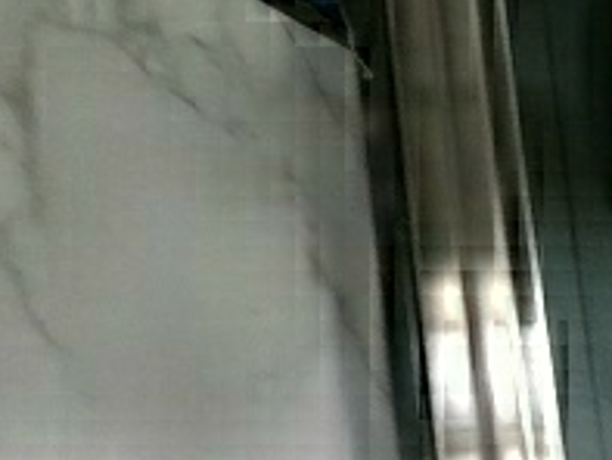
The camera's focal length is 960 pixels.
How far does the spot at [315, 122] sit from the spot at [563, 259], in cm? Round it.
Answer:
About 8 centimeters, straight-line.
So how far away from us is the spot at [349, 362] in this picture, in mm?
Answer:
Approximately 256 millimeters.
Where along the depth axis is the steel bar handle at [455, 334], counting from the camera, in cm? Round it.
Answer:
Roughly 22 centimeters.
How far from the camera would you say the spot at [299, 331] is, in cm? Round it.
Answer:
The spot at [299, 331] sits about 25 centimeters away.
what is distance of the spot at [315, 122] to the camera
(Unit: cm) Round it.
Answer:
26 centimeters, roughly.
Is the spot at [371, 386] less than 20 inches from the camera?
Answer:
Yes
